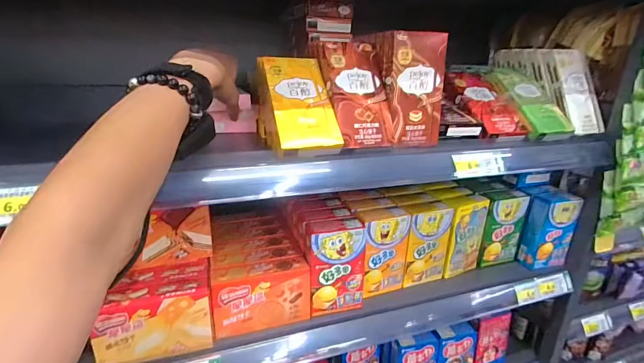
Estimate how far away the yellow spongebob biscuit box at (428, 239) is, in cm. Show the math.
Endpoints: (428, 202), (428, 282)
Actual size ≈ 14.8 cm
Apparent size = 282 - 202 = 80 px
Focal length ≈ 340 px
Depth = focal length * actual size / apparent size = 340 * 14.8 / 80 = 62.9 cm
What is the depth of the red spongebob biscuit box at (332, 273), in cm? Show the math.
Endpoints: (333, 220), (341, 311)
Actual size ≈ 14.9 cm
Apparent size = sqrt((341 - 333)^2 + (311 - 220)^2) = 91 px
Depth = focal length * actual size / apparent size = 340 * 14.9 / 91 = 55.7 cm
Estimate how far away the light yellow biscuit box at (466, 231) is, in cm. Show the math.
Endpoints: (464, 195), (464, 272)
Actual size ≈ 15.1 cm
Apparent size = 272 - 195 = 77 px
Depth = focal length * actual size / apparent size = 340 * 15.1 / 77 = 66.7 cm
